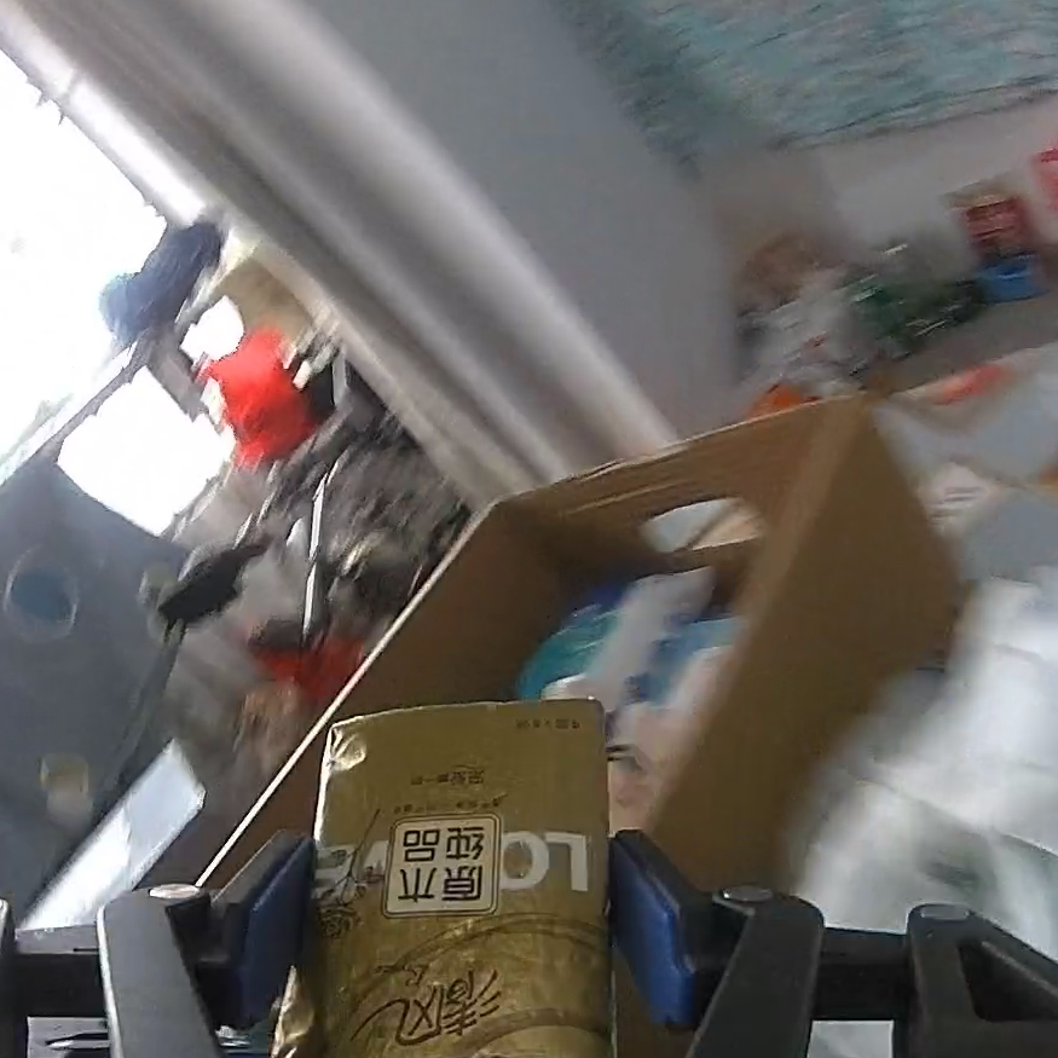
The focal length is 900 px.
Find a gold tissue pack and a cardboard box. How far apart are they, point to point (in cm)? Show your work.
Gold tissue pack: pixel (467, 895), depth ≈ 11.3 cm
Cardboard box: pixel (866, 532), depth ≈ 34.8 cm
Difference across the image ≈ 18.7 cm
Depth difference = 34.8 - 11.3 = 23.5 cm
Distance = √(difference across the image² + depth difference²) = √(18.7² + 23.5²) = 30.0 cm
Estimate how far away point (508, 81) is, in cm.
155.7
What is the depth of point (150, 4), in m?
1.516
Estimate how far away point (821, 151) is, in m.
1.563
